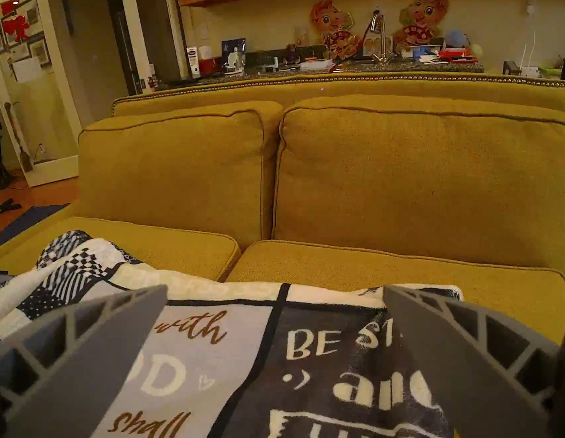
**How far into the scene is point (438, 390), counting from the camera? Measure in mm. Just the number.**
80

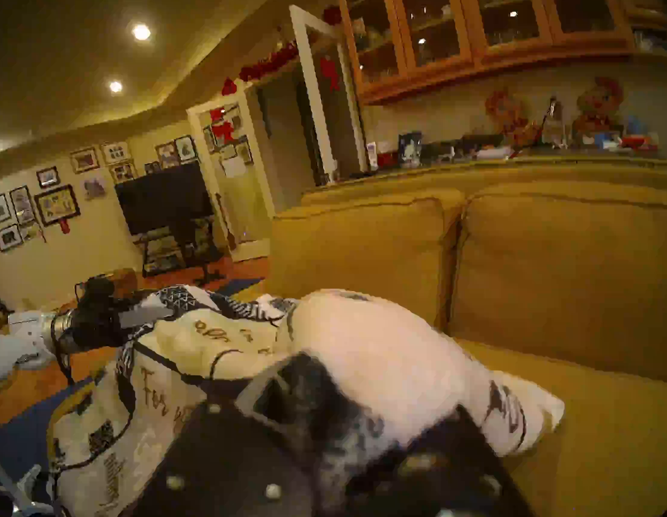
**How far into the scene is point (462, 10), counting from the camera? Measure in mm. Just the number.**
1418

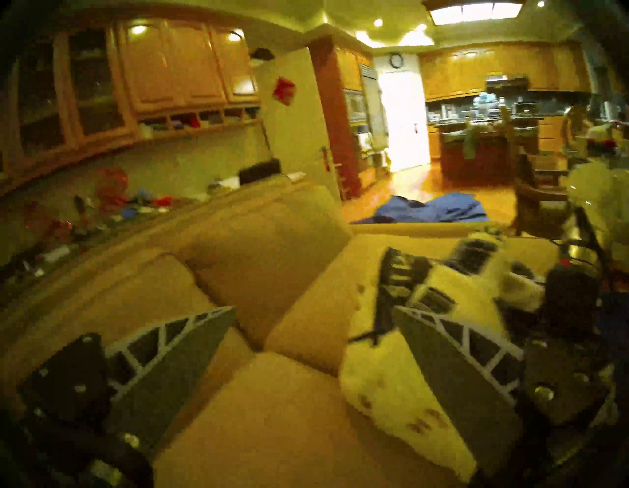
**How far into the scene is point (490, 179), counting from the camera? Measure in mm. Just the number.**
3219

